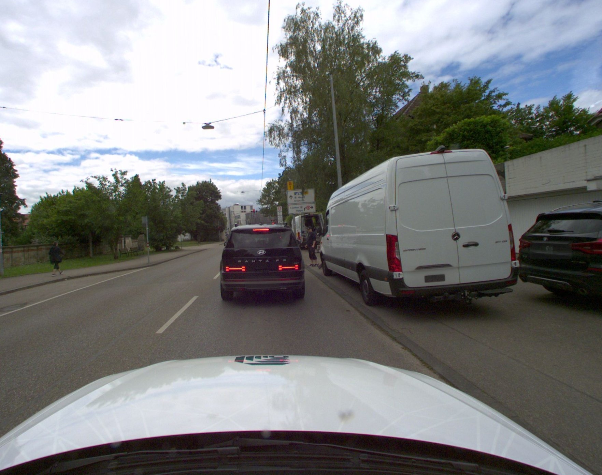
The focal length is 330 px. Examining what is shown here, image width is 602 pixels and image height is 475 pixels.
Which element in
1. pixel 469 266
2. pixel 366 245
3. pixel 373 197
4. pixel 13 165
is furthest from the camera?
pixel 13 165

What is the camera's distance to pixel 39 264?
67.3 feet

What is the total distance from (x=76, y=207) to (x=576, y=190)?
28.3 m

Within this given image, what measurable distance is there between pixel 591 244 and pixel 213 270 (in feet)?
37.7

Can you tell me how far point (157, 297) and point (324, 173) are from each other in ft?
51.0

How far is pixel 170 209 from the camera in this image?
3303cm

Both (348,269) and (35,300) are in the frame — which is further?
(35,300)

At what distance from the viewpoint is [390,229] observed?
17.6 feet

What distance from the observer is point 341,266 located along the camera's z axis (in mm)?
8537

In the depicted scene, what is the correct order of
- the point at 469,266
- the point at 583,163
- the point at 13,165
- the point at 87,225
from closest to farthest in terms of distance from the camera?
the point at 469,266 < the point at 583,163 < the point at 87,225 < the point at 13,165

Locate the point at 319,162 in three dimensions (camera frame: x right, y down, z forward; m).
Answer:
(1.05, -4.76, 21.55)

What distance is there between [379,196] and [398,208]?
0.49 metres

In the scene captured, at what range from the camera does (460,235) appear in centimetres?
540

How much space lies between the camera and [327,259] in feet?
33.0

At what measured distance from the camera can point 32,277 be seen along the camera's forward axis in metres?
13.6

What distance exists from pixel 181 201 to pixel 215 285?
28223 mm

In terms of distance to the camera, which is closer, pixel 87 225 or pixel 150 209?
pixel 87 225

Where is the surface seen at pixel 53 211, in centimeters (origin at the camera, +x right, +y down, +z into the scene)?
(-2179, -224, 2640)

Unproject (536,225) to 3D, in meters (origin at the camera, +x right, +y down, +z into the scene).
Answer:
(4.08, -0.21, 6.46)

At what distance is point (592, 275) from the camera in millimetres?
5312

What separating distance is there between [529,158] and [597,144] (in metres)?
2.23

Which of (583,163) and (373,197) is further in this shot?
(583,163)

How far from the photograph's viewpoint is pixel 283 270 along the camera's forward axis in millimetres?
6971
